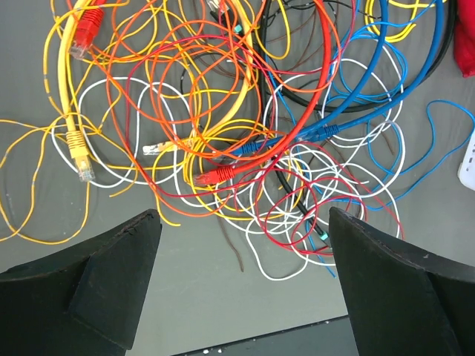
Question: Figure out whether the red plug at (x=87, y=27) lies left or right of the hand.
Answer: left

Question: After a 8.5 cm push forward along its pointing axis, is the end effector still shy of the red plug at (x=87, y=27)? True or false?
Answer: true

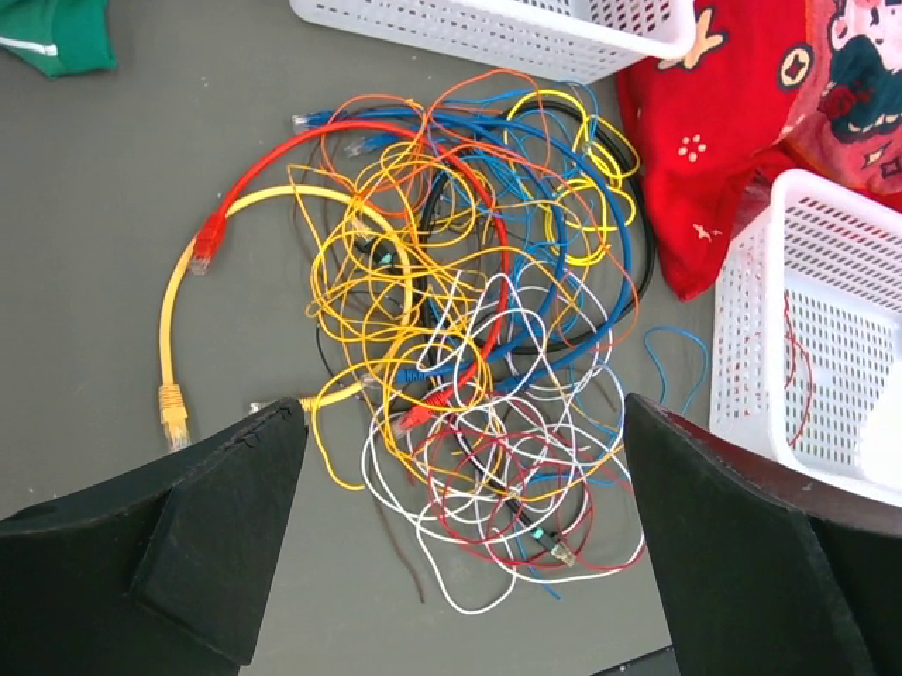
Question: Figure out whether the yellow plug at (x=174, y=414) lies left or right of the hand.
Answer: left

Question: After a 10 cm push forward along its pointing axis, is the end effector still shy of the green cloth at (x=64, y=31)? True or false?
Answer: true

